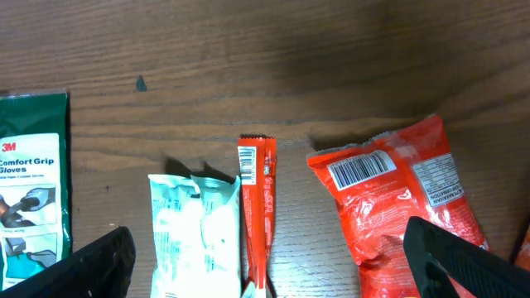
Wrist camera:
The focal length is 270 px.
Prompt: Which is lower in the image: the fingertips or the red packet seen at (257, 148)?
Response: The fingertips

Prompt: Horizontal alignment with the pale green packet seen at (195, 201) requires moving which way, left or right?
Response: left

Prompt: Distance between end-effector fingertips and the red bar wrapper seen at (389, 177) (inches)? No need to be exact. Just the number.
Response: 5

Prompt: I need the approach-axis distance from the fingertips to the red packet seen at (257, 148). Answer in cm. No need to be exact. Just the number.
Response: 14

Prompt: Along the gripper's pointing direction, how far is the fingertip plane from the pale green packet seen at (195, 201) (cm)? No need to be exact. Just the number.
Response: 11

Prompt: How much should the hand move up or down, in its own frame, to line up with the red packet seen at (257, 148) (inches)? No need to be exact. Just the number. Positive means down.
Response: 1

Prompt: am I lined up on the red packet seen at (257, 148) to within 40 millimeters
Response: Yes

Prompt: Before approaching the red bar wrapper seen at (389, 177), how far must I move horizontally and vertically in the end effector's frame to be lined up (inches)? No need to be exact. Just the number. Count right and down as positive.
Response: [4, 1]

